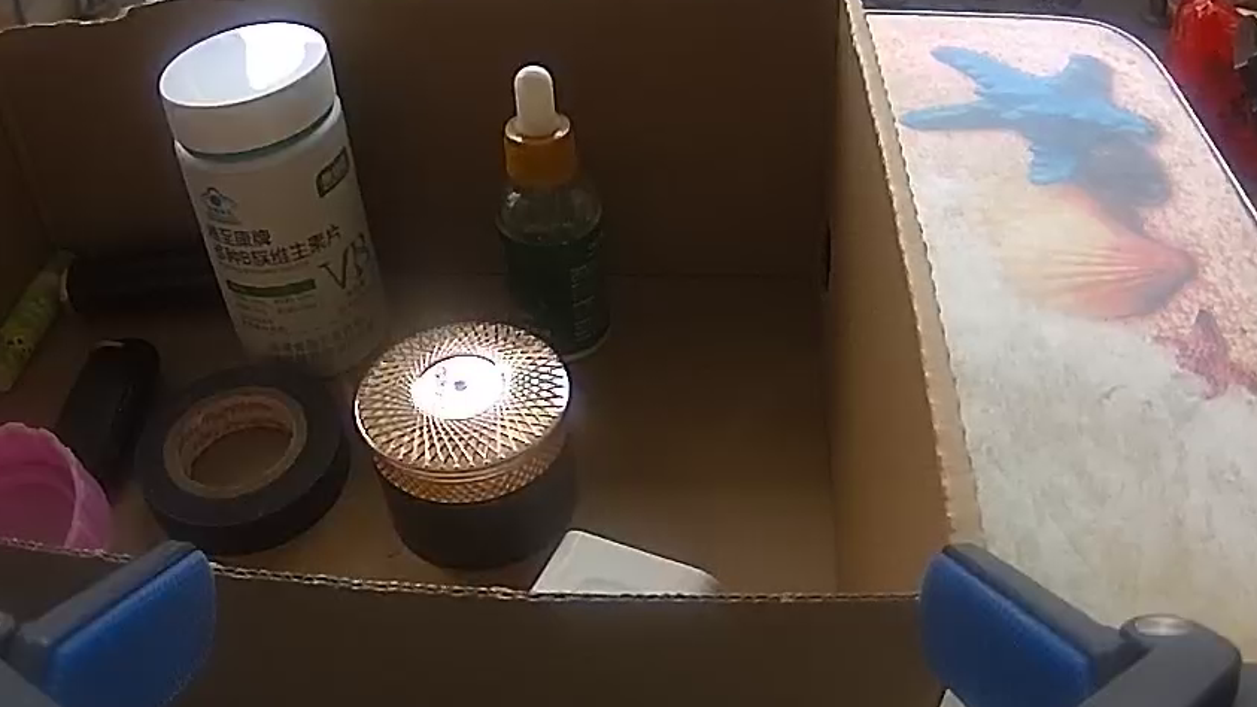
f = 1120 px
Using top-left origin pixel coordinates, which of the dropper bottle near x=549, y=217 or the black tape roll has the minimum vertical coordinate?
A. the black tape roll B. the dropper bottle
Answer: B. the dropper bottle
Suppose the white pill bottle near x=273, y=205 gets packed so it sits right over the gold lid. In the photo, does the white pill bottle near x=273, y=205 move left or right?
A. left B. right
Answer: B. right
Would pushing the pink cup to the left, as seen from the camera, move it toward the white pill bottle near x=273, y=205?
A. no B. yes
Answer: A. no
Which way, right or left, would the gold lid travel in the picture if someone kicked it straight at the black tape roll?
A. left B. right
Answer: A. left
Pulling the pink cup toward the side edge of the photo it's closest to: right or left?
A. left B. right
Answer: A. left
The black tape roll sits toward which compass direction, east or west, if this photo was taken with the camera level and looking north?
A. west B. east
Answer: A. west
